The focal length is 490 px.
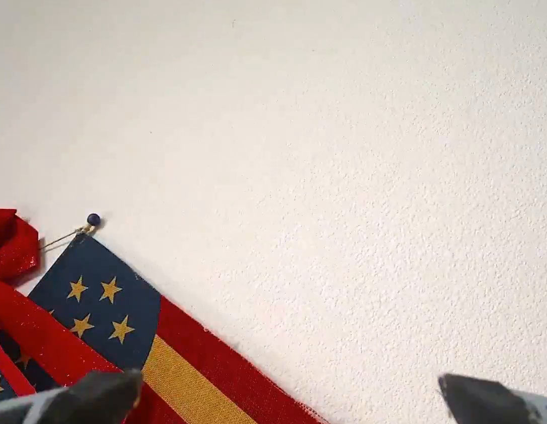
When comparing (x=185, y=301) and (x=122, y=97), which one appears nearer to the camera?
(x=185, y=301)

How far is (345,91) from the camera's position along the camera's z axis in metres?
0.712

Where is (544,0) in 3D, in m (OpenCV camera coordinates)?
(0.392, -0.312, 0.675)

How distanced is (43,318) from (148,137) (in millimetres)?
334

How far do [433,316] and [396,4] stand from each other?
52.0cm

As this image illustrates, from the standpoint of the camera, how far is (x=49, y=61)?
108.3cm

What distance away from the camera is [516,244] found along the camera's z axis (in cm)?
50.7

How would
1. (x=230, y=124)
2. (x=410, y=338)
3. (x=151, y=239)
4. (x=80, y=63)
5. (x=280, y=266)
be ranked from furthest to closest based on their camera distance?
1. (x=80, y=63)
2. (x=230, y=124)
3. (x=151, y=239)
4. (x=280, y=266)
5. (x=410, y=338)

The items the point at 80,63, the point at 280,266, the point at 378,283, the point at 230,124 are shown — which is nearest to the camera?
the point at 378,283

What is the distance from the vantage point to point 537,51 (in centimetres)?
63.0

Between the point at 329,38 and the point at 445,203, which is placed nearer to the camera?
the point at 445,203

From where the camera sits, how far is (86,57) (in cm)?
102.7

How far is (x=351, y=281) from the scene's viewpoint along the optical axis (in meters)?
0.554

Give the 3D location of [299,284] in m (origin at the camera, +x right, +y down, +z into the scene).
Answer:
(0.031, 0.085, 0.575)

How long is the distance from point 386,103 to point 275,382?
0.401m

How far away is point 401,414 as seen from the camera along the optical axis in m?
0.458

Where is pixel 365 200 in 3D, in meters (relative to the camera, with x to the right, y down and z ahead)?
(0.115, -0.016, 0.603)

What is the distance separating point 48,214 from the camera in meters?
0.808

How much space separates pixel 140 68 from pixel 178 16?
5.45 inches

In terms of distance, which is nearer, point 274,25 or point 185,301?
point 185,301

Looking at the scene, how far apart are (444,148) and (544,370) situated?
289 millimetres

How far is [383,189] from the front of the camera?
1.978ft

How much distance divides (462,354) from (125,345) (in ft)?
1.331
